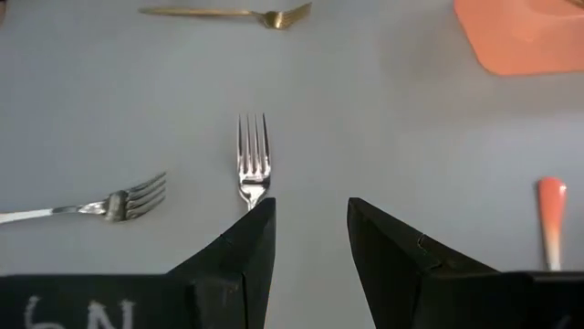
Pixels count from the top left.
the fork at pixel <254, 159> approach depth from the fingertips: 12 cm.
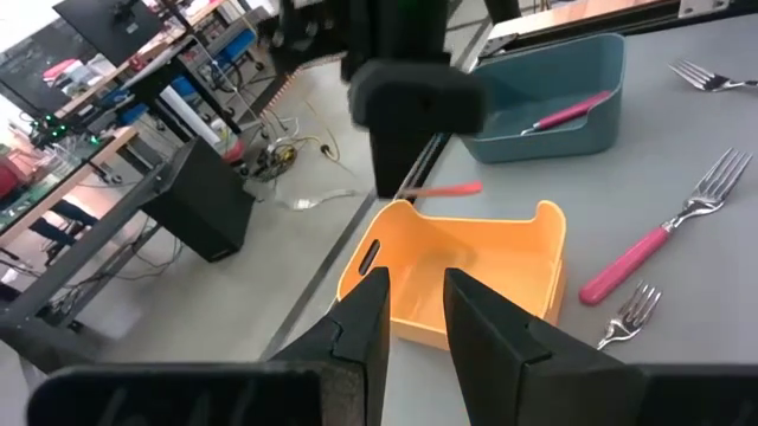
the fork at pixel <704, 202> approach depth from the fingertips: 23 cm.
